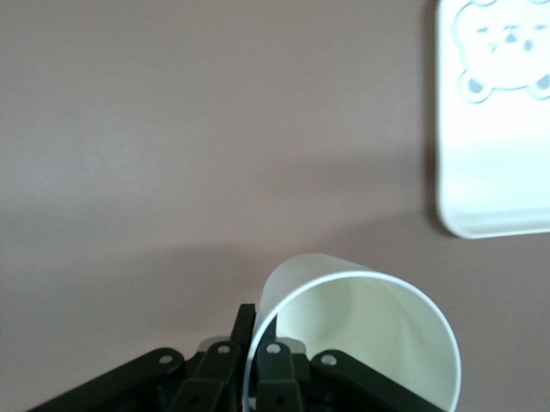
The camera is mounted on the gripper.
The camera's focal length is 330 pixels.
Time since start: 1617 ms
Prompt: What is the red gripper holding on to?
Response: The gripper is black, not red, and it has hold of a white cup.

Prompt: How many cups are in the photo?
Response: one

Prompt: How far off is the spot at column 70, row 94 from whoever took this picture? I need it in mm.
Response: 264 millimetres

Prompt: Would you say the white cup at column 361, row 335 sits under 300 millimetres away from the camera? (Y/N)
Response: Y

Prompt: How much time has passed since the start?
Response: 1617 ms

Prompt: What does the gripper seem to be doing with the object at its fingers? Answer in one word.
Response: grasping

